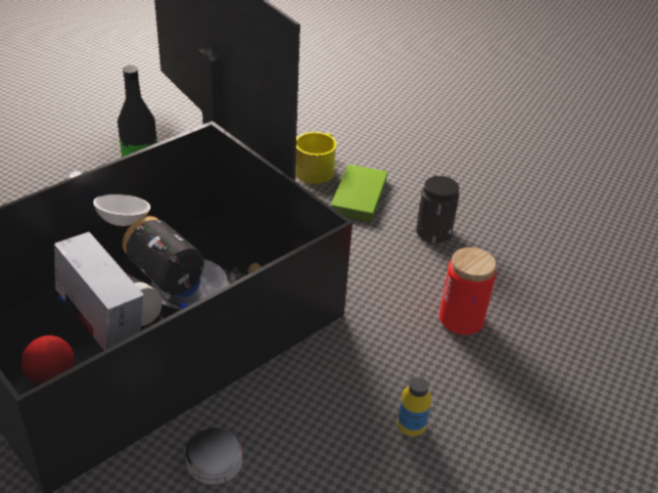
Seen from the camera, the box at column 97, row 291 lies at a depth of 122 centimetres.
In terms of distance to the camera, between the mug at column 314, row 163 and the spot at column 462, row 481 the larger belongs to the mug at column 314, row 163.
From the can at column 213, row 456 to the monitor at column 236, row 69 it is 78 centimetres.
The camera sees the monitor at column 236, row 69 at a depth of 164 centimetres.
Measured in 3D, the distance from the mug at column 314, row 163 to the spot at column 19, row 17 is 116 centimetres.
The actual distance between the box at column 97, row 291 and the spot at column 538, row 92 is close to 141 centimetres.
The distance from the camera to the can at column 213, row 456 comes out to 123 centimetres.
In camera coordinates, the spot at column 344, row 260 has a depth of 142 centimetres.
